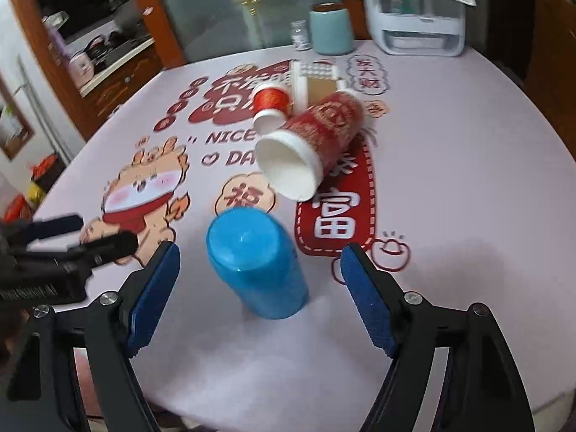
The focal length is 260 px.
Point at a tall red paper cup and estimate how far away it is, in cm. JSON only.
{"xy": [308, 138], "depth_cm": 26.8}
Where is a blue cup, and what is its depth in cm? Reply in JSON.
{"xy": [252, 253], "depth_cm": 16.4}
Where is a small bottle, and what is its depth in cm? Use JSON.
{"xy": [298, 27], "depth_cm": 63.9}
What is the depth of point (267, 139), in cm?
28.3
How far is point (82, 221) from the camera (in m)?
0.21
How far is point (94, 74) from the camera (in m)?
1.45
